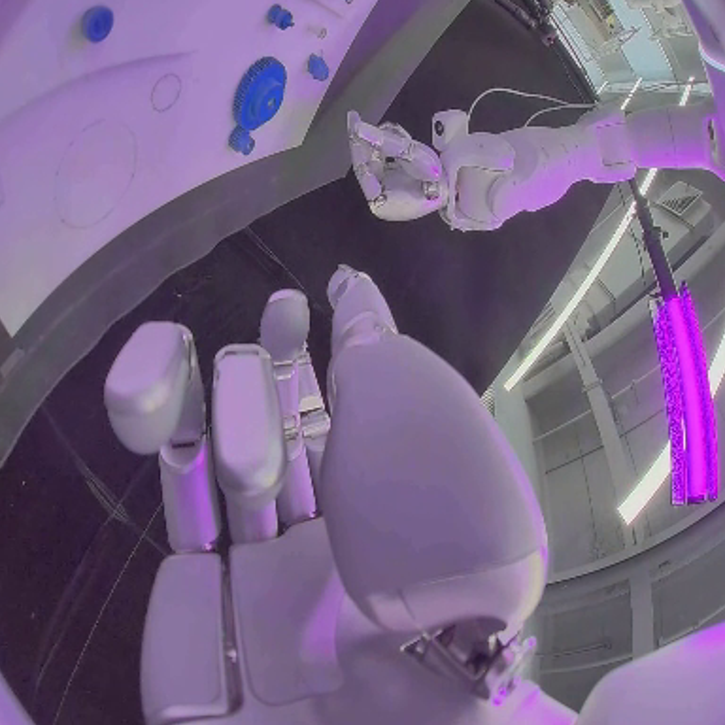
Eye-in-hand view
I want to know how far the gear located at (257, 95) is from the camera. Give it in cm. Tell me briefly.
The gear located at (257, 95) appears at a camera distance of 16.6 cm.
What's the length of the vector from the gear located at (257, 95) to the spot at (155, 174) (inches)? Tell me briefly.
The straight-line distance between the gear located at (257, 95) and the spot at (155, 174) is 4.0 in.
